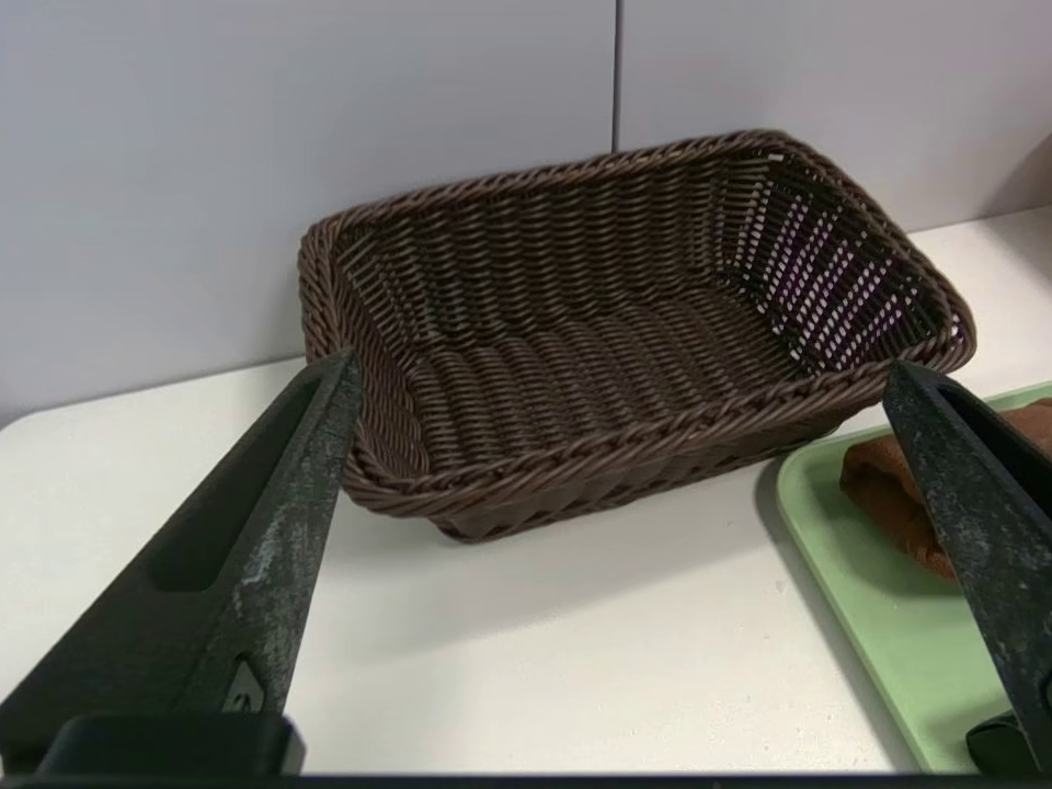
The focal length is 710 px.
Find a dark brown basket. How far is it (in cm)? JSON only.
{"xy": [624, 319], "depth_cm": 45.4}
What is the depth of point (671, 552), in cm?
35.9
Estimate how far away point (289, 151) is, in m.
0.356
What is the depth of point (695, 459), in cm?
34.9
